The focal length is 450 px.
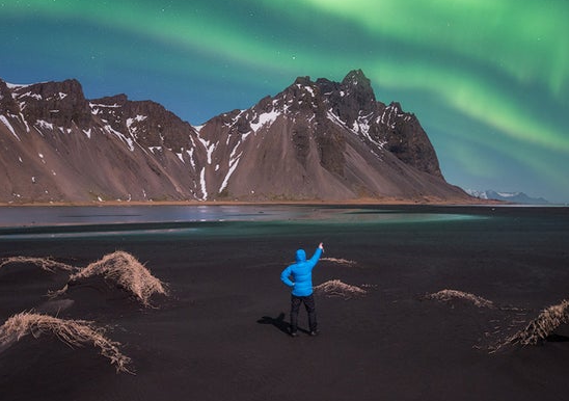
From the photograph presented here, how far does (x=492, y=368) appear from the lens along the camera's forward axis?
337 inches

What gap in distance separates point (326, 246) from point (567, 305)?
22.8m

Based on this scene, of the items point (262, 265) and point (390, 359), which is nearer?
point (390, 359)

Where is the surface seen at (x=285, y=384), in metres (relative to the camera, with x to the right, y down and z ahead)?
(0.03, 3.17, 8.13)

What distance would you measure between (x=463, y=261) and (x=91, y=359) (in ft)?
66.4

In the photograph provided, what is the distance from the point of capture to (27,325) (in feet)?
30.3

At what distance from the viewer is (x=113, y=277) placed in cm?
1580

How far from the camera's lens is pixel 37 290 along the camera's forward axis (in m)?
16.4

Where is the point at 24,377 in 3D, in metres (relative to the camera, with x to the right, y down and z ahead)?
(-4.20, 2.85, 7.86)

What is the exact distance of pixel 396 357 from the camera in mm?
9491

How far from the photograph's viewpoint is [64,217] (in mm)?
69574

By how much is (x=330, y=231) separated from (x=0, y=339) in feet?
125

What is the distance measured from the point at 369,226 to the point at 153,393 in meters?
45.7

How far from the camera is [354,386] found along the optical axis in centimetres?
800

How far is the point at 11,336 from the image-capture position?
9206 mm

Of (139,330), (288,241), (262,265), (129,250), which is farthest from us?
(288,241)

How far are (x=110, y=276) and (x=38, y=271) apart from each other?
5176 millimetres

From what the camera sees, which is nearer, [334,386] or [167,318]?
[334,386]

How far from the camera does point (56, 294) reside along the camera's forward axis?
609 inches

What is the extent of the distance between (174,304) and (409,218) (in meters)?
63.3

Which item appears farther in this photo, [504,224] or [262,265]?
[504,224]

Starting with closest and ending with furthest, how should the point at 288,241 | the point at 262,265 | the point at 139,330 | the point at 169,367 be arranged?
the point at 169,367, the point at 139,330, the point at 262,265, the point at 288,241

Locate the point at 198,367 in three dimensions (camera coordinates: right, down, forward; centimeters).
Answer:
(-160, 314, 899)
